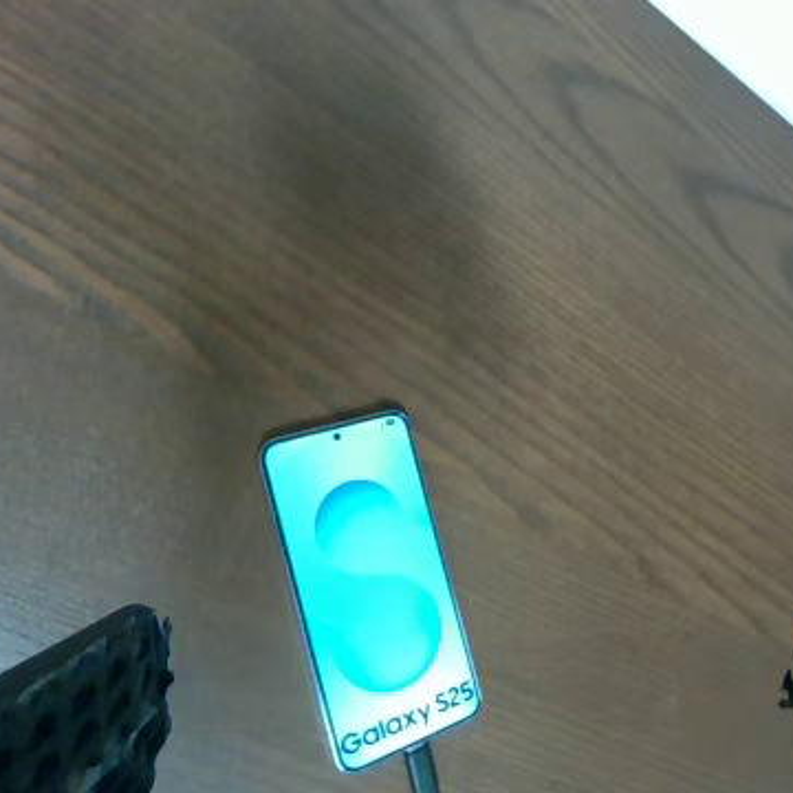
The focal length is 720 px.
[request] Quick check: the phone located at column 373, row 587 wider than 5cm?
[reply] Yes.
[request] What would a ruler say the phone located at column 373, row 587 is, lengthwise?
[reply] It's 14.5cm long.
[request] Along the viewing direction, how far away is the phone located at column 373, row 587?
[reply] Close to 31.6cm.
